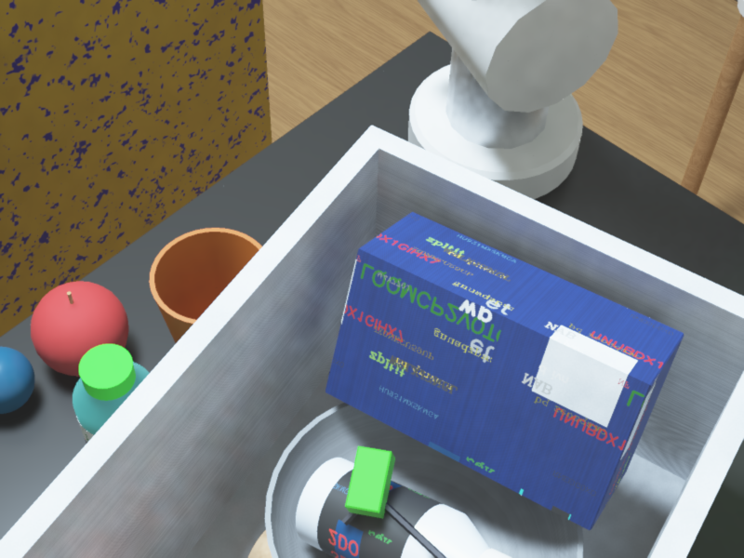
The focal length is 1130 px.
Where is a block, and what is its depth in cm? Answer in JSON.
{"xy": [370, 482], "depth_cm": 57.1}
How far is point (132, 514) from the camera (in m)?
0.577
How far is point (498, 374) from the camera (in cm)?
58.4
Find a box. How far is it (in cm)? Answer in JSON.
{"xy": [499, 365], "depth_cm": 58.2}
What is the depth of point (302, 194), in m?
0.854
